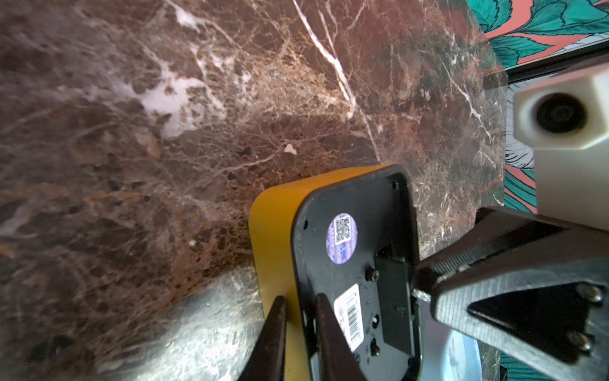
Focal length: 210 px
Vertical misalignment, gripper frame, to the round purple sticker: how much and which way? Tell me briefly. Nudge it 1.8 cm up.
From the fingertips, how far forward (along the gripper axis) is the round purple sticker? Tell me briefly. Around 2.1 cm forward.
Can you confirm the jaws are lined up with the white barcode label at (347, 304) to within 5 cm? Yes
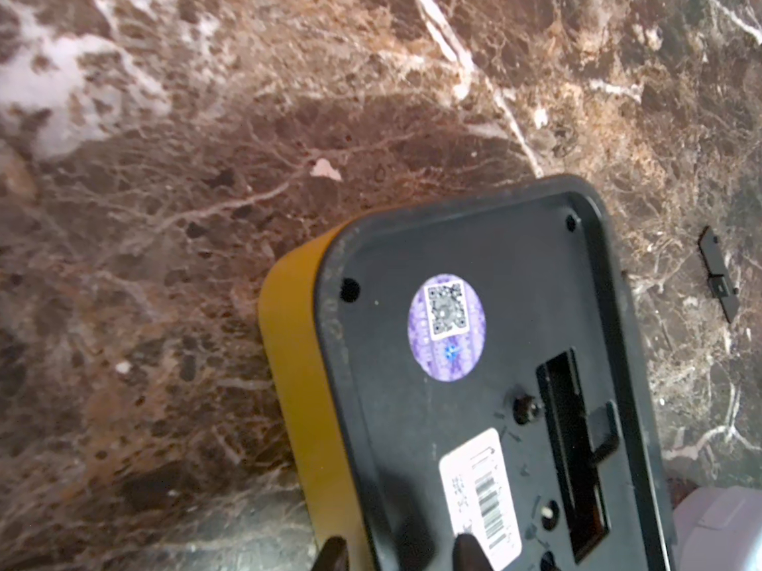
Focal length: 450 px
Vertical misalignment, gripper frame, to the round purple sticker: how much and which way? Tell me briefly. Nudge it 4.0 cm up.
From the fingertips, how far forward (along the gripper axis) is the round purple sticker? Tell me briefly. Around 3.1 cm forward.
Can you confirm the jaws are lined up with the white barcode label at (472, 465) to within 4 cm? Yes
